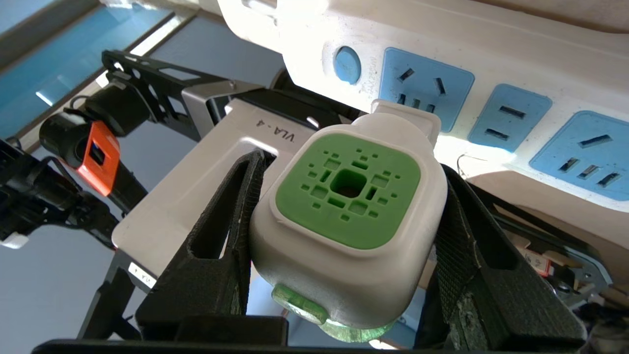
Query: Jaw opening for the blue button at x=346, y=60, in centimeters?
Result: 1.4 cm.
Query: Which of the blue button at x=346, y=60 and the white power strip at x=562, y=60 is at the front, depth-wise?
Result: The white power strip.
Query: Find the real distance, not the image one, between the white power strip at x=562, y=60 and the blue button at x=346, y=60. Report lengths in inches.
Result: 3.3 in.
